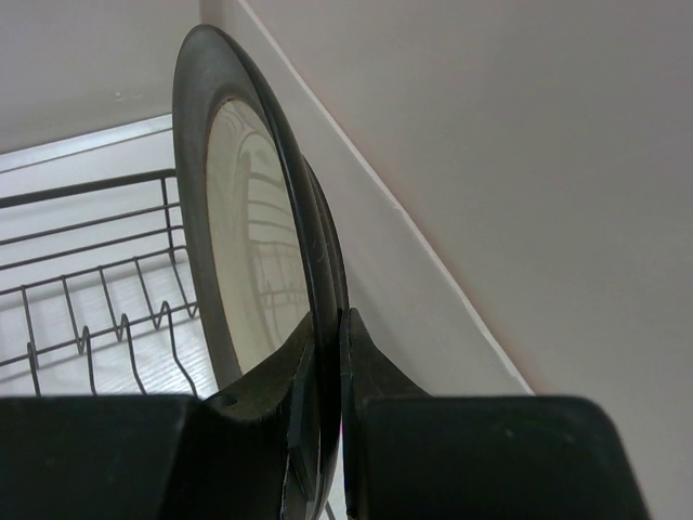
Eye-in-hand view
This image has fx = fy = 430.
### Let me know the depth of point (467, 235).
295 mm.

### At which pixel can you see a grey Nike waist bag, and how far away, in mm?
Not in view.

### Is the dark-rimmed plate nearer the camera than point (657, 121) is? Reply YES or NO.
NO.

### Give me the depth of point (295, 412).
65 mm.

